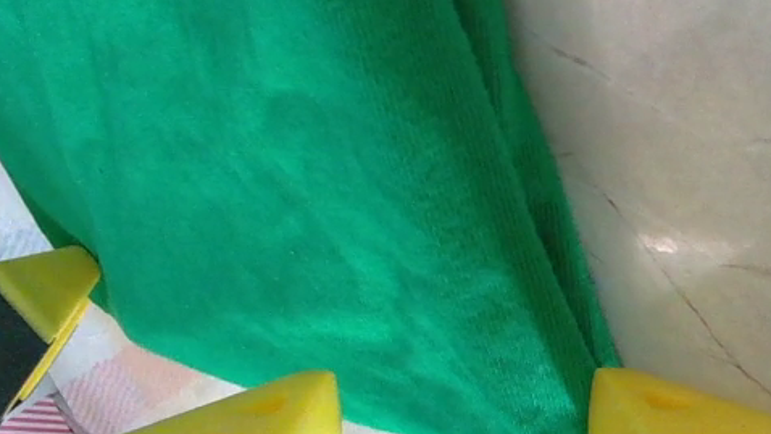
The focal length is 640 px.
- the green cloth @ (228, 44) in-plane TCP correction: 0.041m left; 0.043m up
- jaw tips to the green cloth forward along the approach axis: 0.039m
